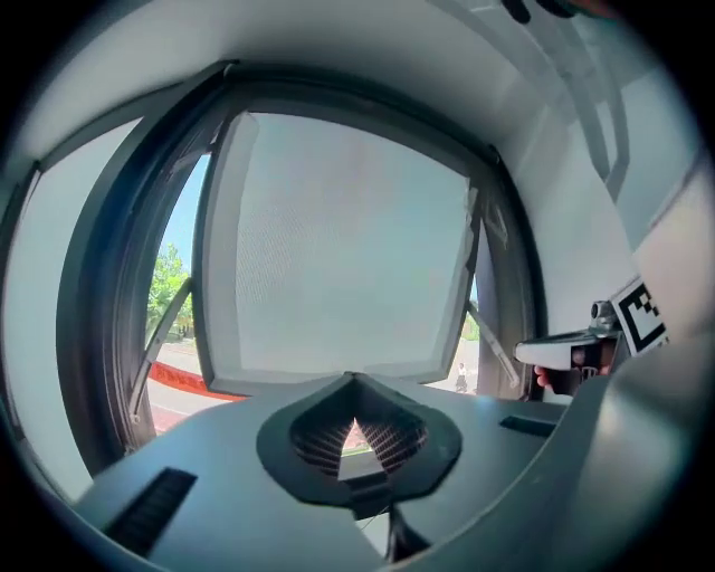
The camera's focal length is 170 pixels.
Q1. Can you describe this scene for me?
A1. This is a wide, fisheye view from a gripper facing a dark-framed window with a large pale panel in the middle. Through the gaps at the sides there is sunlit ground and some greenery. On the right, a hand is holding a device near a black and white square marker.

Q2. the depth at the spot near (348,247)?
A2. around 0.426 metres

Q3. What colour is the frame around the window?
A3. The window frame is dark grey or black.

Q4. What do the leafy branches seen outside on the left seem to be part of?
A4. They seem to be part of a living tree or bush, made of leaves and wood.

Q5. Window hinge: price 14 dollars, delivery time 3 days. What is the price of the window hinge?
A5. 14 dollars

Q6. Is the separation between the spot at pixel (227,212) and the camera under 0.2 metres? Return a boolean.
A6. false

